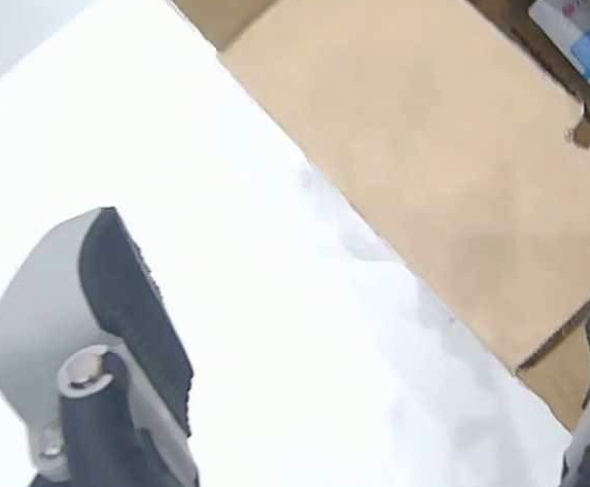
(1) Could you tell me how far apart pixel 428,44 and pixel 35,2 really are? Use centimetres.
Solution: 137.5 centimetres
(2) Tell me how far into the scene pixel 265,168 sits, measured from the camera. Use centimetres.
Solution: 43.9 centimetres
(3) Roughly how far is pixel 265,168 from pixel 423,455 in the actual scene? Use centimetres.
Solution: 27.1 centimetres
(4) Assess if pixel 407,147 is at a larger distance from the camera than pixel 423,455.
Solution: No
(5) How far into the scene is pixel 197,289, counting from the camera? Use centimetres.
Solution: 44.3 centimetres
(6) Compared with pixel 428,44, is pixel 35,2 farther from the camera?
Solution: Yes
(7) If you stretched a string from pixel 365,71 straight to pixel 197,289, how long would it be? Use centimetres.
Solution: 25.6 centimetres
